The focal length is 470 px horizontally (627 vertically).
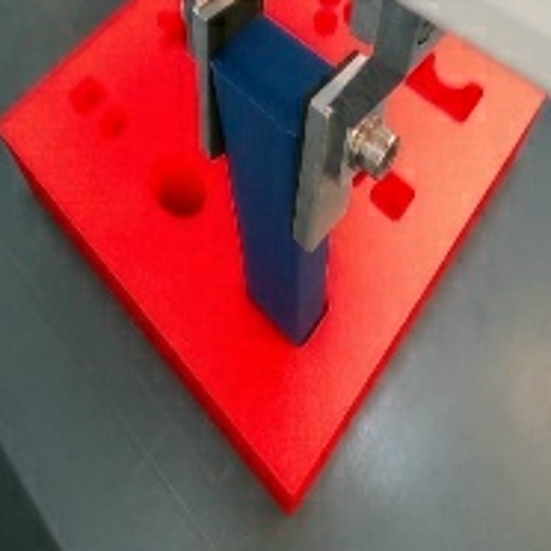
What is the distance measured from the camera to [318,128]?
116 mm

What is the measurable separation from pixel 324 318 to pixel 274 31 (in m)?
0.110

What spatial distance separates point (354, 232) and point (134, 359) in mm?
132

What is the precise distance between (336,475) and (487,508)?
7.4 centimetres

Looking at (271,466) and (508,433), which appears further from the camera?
(508,433)

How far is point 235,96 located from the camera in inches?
5.23

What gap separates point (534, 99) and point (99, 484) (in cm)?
28.3

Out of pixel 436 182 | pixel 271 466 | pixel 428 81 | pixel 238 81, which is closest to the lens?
pixel 238 81

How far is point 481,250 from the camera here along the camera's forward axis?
11.33 inches

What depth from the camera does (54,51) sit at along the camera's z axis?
332 mm

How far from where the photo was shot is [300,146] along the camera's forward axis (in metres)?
0.127

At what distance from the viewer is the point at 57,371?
0.256m

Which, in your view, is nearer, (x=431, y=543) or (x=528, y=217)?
(x=431, y=543)

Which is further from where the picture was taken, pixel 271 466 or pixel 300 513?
pixel 300 513

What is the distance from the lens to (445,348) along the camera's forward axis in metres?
0.265

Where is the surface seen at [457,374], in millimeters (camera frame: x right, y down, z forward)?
(98, 40, 259)

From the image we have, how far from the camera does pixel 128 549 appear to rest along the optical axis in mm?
224

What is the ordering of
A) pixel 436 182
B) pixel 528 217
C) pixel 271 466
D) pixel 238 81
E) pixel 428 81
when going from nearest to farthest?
pixel 238 81 < pixel 271 466 < pixel 436 182 < pixel 428 81 < pixel 528 217

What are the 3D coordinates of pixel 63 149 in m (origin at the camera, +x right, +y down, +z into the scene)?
(-0.120, -0.053, 0.252)

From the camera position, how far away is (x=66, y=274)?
0.913ft

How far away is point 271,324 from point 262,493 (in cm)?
6.9

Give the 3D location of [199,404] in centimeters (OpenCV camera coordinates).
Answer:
(-4.1, 5.2, 24.7)
